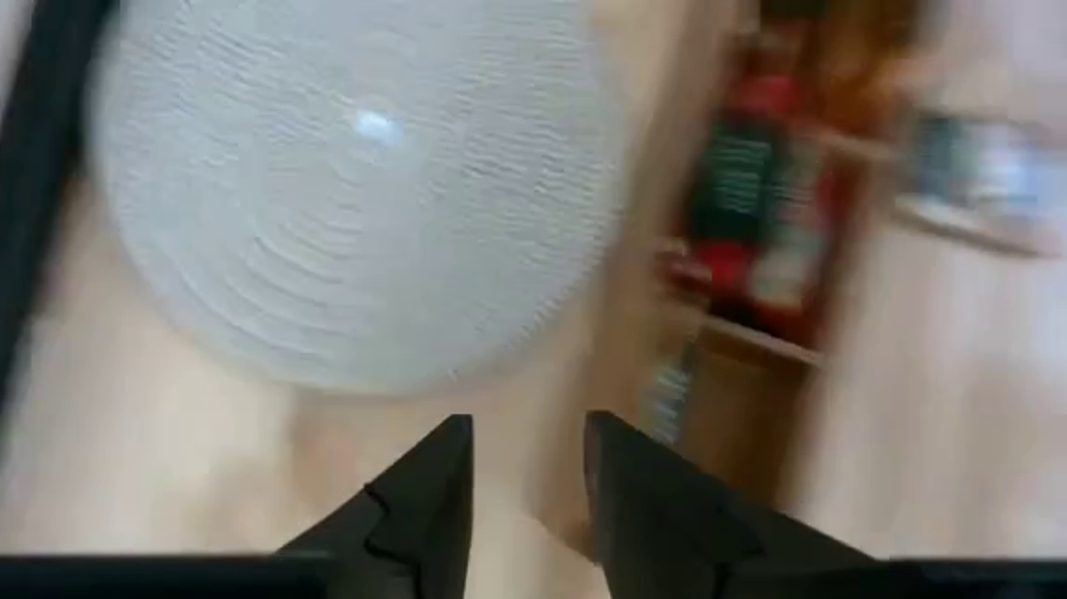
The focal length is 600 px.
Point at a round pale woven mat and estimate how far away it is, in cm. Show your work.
Position in the image: (355, 185)
Opposite edges: (110, 197), (616, 197)
Span in pixels = 616 - 110 = 506 px
Physical span ≈ 18.1 cm
Distance = focal length × physical span / span in pixels = 600 × 18.1 / 506 = 21.5 cm
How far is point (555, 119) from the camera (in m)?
0.227
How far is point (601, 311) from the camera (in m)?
0.231
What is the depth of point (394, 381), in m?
0.213
